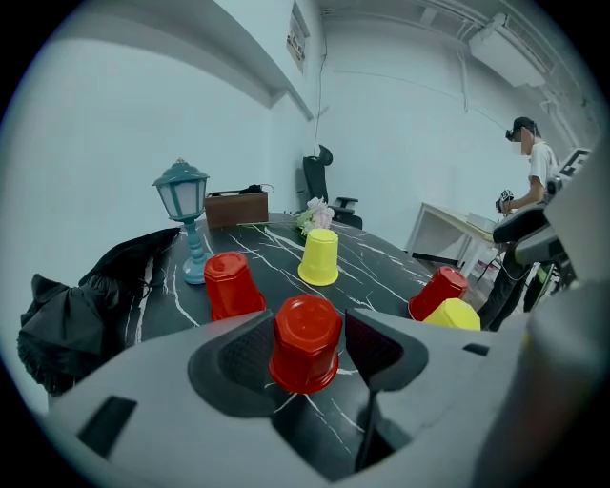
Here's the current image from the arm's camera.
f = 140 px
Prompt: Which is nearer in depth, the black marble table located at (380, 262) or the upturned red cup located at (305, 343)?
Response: The upturned red cup sits closer.

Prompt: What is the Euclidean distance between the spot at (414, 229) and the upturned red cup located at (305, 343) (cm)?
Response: I'd say 199.1 centimeters.

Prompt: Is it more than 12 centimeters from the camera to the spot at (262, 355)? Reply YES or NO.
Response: NO

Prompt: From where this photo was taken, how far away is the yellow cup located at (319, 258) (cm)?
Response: Around 22.1 centimeters.

